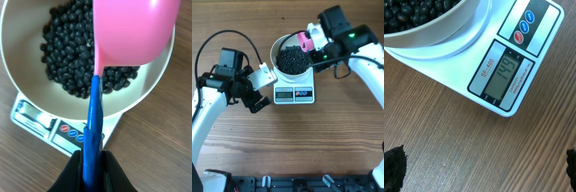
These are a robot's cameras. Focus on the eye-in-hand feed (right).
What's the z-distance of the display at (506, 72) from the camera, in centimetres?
19.9 centimetres
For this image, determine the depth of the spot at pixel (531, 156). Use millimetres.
208 millimetres
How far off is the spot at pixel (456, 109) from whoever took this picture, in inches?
8.6 inches
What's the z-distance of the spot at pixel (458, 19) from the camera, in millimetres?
137 millimetres
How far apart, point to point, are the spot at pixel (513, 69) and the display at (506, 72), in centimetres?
0.9 centimetres
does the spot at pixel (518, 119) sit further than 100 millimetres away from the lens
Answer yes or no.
Yes
